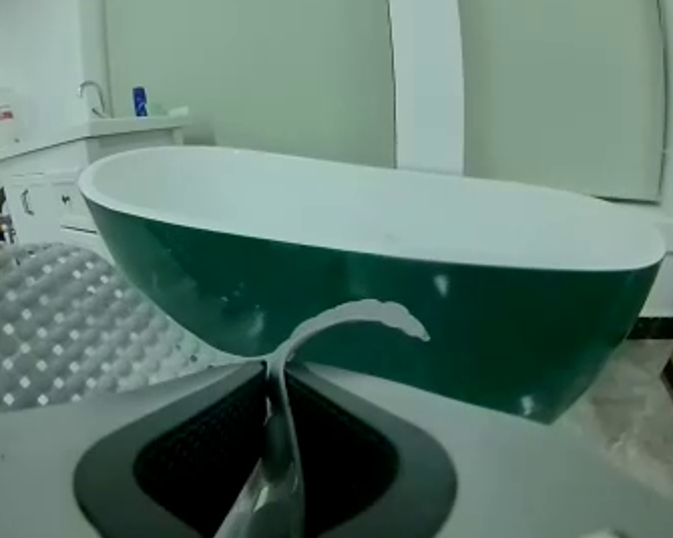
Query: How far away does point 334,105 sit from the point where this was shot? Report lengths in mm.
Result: 991 mm
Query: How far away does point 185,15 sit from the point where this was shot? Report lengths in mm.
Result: 921 mm
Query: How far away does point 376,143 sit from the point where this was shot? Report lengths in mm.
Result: 1019 mm
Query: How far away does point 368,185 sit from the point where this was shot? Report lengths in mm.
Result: 864 mm
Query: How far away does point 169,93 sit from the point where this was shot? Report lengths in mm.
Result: 1103 mm
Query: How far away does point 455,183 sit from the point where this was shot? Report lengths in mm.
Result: 808 mm
